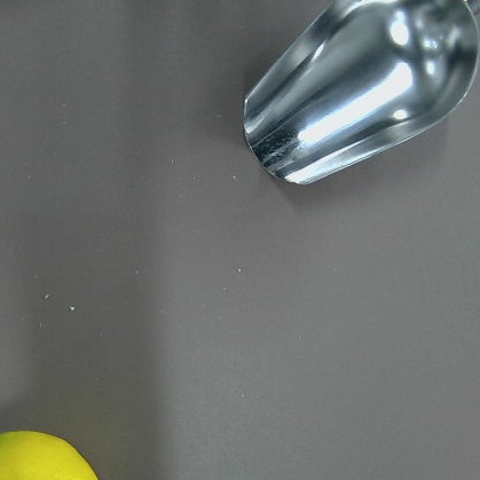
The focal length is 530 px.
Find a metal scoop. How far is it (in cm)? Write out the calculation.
Location: (361, 78)
Edge pixels: (332, 4), (441, 118)
Span in the image = sqrt((441 - 332)^2 + (118 - 4)^2) = 158 px
Actual span: about 9.5 cm
Depth = focal length * actual span / span in the image = 530 * 9.5 / 158 = 31.9 cm
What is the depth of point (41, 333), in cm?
36.7
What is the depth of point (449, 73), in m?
0.320
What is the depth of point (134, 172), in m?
0.360
